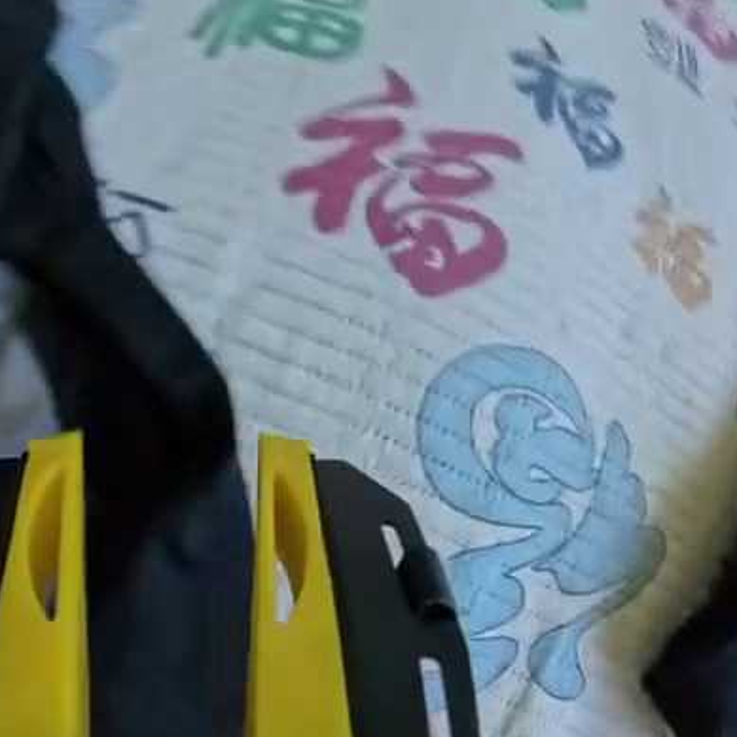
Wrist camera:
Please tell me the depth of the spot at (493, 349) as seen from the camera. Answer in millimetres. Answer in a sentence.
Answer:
The spot at (493, 349) is at a depth of 279 millimetres.
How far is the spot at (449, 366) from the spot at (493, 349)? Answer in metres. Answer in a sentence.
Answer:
Measured point to point, the spot at (449, 366) and the spot at (493, 349) are 0.027 metres apart.
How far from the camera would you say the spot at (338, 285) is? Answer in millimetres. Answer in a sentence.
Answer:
The depth of the spot at (338, 285) is 266 millimetres.
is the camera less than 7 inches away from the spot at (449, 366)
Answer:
No
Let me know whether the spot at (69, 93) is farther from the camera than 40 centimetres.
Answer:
No
